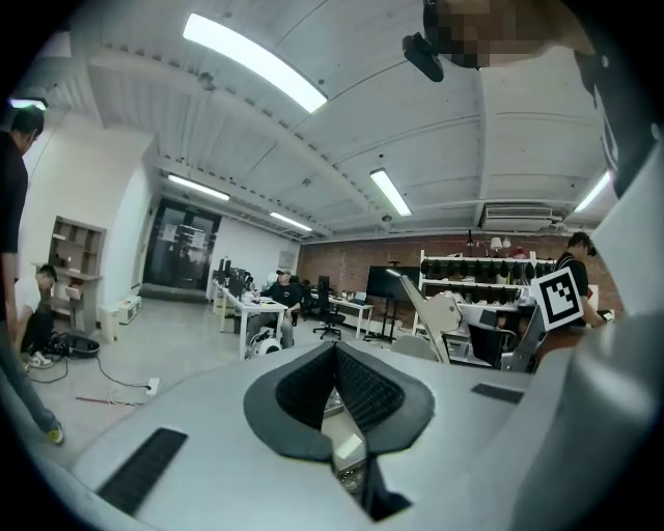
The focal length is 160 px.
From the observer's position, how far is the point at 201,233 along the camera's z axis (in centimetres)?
377.5

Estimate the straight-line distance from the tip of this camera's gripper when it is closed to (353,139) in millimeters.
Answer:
2210

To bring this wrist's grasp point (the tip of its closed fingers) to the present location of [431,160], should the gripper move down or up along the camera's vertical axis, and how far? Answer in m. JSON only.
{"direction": "up", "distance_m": 1.455}

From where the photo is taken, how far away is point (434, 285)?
3.035 metres

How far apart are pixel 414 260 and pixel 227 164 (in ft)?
14.103

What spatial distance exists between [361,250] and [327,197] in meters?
1.876

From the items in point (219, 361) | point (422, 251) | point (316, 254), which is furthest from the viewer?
point (316, 254)

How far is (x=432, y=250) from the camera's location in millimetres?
3219

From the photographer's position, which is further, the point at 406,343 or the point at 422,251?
the point at 422,251

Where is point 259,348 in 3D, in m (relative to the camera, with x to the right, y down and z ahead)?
(-0.810, 0.934, 1.541)

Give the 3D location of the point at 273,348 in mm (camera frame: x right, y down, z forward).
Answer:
(-683, 968, 1628)

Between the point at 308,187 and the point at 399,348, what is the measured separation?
2978 millimetres

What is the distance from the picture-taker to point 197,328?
85.30 inches

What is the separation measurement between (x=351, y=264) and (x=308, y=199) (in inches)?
85.83

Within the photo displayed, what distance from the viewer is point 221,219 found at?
4122 mm

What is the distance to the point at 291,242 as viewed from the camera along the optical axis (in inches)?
226.18

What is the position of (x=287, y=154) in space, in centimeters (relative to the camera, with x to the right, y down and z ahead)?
(-65.2, -163.3, 196.7)

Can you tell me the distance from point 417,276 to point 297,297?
7.948 feet

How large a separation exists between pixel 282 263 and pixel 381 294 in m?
3.627

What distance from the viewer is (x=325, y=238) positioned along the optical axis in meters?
5.309

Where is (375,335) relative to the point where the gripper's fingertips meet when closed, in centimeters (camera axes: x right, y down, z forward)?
(101.1, 163.2, 340.5)

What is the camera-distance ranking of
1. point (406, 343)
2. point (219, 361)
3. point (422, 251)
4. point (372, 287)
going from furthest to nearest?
point (372, 287)
point (422, 251)
point (219, 361)
point (406, 343)

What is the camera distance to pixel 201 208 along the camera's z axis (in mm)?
3702

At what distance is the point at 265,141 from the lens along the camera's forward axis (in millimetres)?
1721

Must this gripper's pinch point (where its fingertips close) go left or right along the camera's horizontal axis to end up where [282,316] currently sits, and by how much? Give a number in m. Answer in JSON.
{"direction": "left", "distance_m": 0.668}

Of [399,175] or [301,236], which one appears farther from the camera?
[301,236]

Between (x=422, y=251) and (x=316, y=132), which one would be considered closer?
(x=316, y=132)
